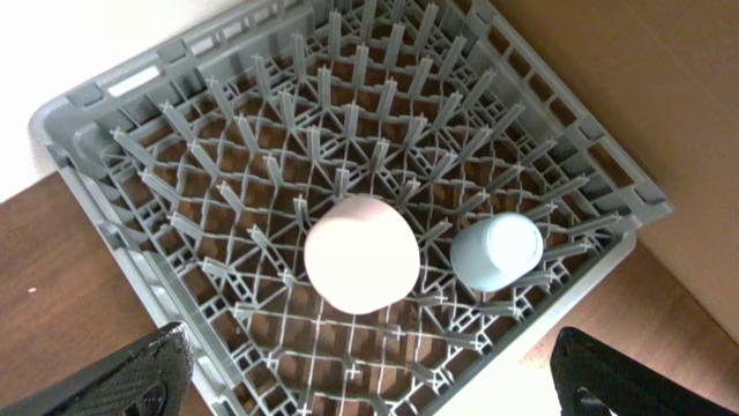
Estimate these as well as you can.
Would cropping away the right half of the photo leave the cup in it?
A. no B. yes
Answer:
A. no
Relative to the cup, does the gripper go away from or toward it when sliding slightly right in the camera's view?
A. away from B. toward
Answer:
B. toward
